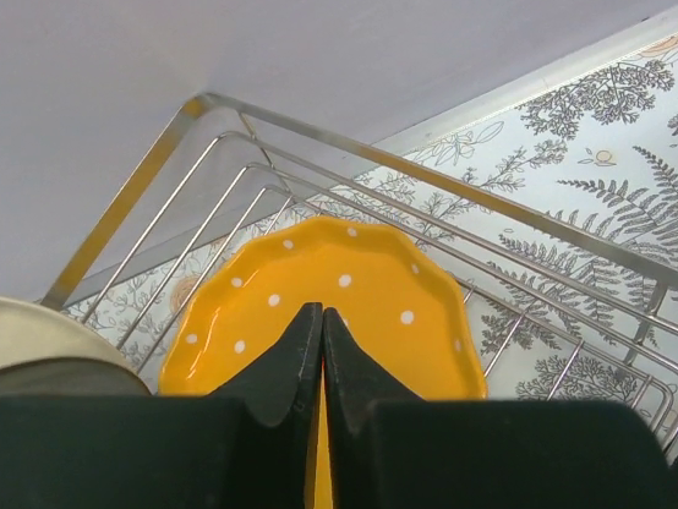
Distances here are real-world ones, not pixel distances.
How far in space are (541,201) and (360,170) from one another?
0.408 ft

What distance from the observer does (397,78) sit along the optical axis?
1.049 ft

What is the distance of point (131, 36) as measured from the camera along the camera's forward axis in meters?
0.254

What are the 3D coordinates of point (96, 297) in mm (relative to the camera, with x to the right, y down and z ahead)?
(-215, 38, 417)

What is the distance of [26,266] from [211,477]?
461 mm

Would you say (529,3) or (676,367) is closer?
(676,367)

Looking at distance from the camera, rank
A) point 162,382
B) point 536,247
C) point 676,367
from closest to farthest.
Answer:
point 676,367 → point 536,247 → point 162,382

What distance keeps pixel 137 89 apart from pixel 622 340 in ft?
0.997

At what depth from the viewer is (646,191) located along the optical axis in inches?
10.40

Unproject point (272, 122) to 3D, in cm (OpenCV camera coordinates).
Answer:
(-4.4, -8.6, 31.3)

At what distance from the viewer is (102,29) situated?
0.813 ft

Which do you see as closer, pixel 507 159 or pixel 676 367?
pixel 676 367

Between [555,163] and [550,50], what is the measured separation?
8.3 centimetres

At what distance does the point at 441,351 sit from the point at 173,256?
24.9cm

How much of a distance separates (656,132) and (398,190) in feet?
0.494

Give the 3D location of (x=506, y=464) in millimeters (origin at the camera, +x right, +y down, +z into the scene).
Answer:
(11, 14, 31)

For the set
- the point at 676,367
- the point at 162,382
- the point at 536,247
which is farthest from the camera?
the point at 162,382

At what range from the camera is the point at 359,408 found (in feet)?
0.237

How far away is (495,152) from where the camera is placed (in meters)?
0.307

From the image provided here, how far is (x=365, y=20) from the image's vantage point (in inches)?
10.96

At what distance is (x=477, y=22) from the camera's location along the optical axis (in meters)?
0.294

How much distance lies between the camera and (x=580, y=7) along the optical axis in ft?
0.977

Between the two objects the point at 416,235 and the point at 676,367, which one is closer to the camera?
the point at 676,367
